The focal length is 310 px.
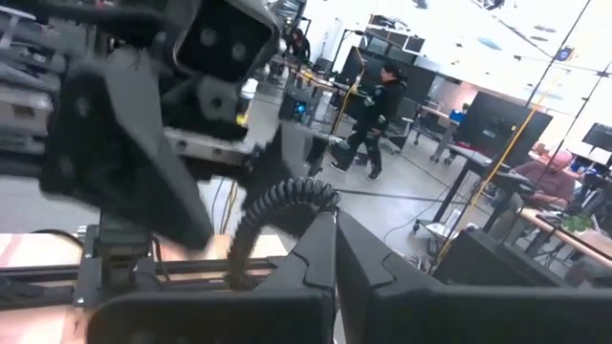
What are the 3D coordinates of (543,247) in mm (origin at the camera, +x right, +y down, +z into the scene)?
(2055, 626, 2613)

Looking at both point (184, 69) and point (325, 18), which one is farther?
point (325, 18)

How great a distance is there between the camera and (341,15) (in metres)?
5.457

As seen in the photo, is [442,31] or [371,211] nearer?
[371,211]

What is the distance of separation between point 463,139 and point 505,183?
0.653m

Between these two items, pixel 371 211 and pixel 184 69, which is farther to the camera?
pixel 371 211

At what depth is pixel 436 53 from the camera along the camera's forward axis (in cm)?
538.4

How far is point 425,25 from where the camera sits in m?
5.335

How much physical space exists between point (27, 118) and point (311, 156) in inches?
6.22

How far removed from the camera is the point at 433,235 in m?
3.062

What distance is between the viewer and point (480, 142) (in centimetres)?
278.9

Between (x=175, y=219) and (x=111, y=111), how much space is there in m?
0.051

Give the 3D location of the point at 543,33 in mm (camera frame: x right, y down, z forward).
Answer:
(3641, -2121, 4631)

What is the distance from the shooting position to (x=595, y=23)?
4.108 meters

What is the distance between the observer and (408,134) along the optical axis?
235.68 inches

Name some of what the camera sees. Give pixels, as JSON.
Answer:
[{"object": "black spring keychain", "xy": [273, 215]}]

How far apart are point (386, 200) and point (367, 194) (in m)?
0.250

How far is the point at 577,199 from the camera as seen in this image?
3011 mm
